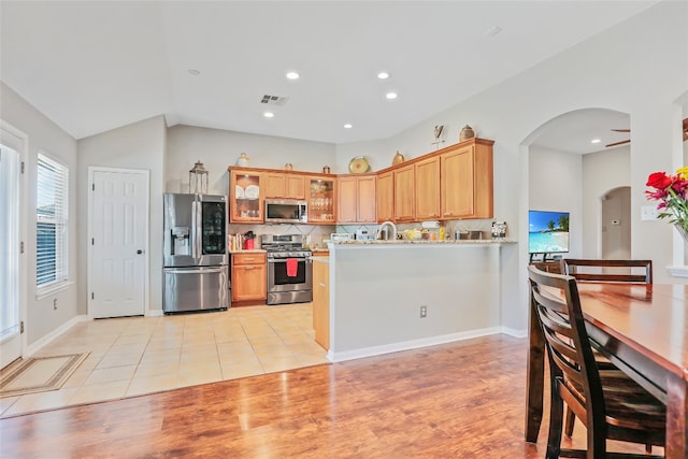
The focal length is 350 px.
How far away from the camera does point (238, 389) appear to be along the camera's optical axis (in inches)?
103

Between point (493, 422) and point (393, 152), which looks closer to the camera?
point (493, 422)

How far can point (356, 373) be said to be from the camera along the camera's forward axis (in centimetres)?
294

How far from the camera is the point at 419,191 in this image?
5.30m

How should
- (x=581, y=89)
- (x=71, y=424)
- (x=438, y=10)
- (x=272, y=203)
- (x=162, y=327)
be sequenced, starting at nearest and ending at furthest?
(x=71, y=424), (x=438, y=10), (x=581, y=89), (x=162, y=327), (x=272, y=203)

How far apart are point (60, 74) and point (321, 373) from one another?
352cm

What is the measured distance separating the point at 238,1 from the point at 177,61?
1.38 meters

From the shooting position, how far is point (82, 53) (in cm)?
304

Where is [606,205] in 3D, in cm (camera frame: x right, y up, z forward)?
(552, 50, 739)

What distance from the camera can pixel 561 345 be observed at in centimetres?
125

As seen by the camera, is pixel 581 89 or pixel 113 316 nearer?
pixel 581 89

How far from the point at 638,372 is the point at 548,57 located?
147 inches

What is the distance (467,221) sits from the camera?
493cm

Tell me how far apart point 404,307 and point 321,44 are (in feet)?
8.91

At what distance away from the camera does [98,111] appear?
13.5 ft

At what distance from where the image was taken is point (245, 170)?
6.08m

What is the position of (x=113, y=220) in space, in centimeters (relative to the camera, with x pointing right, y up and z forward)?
(-319, 12, 488)

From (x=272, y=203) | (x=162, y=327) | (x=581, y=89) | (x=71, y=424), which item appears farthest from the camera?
(x=272, y=203)

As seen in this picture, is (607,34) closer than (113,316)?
Yes

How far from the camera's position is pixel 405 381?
278 cm

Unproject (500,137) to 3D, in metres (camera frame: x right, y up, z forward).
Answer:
(1.91, 1.13, 4.29)

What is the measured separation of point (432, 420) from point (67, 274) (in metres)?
4.64

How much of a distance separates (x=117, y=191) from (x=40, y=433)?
142 inches
